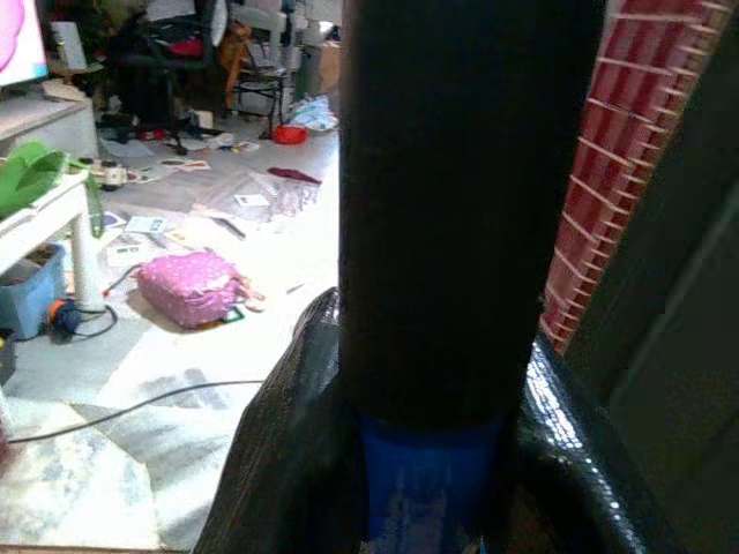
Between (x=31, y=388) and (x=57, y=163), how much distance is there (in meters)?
0.516

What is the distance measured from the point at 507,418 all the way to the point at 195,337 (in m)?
1.362

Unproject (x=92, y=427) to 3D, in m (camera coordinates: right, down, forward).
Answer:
(-0.591, 0.341, 1.025)

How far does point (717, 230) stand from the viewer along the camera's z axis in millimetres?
546

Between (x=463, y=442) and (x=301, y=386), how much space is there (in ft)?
0.072

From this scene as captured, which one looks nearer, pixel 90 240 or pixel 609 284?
pixel 609 284

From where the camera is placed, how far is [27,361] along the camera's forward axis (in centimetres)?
114.7

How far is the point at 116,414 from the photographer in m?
1.060

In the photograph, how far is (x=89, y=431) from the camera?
101.5 centimetres

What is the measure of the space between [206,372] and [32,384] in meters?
0.377

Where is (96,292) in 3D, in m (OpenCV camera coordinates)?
(-0.740, 0.060, 1.300)

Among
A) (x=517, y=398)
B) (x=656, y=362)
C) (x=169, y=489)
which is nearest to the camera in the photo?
(x=517, y=398)

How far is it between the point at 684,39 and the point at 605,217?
200 mm

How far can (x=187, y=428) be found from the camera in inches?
41.80

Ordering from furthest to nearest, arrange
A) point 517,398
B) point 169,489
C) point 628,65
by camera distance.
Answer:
point 169,489 → point 628,65 → point 517,398

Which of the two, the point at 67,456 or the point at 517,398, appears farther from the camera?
the point at 67,456

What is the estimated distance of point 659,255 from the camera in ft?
1.867

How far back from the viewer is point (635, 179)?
53.8 cm

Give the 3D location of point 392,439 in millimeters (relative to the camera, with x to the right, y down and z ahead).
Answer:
(3, 22, 60)

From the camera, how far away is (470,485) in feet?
0.205

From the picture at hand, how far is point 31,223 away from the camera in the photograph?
962 millimetres

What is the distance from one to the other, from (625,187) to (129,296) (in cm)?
135.6

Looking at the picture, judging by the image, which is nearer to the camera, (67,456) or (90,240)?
(67,456)
